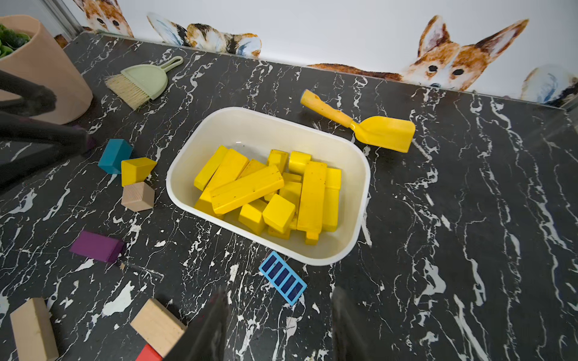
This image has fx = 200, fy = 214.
Tell me how far into the scene the tan cube located at (138, 196) sits, measured from the camera.
[1] 21.6 in
[2] 5.8 in
[3] 41.7 in
[4] 11.2 in
4

How far is the tan cube located at (138, 196) from the white tub located at (250, 125)?
[1] 3.5 in
[2] 15.5 in
[3] 32.5 in
[4] 7.4 in
4

What's the depth of the white tub located at (250, 125) in this frame?
[1] 12.6 in
[2] 7.2 in
1

For this image, determine the depth of the teal block located at (114, 156).
[1] 12.7 in
[2] 22.5 in
1

In this picture, how far from the camera is the surface at (54, 88)?
[1] 13.0 in
[2] 6.4 in
1

Is the surface at (369, 38) nearer to the camera than the surface at (267, 154), or the other way round?
[1] the surface at (369, 38)
[2] the surface at (267, 154)
2

am i right that the surface at (91, 166) is further from camera than the surface at (319, 295)
[1] No
[2] Yes
2

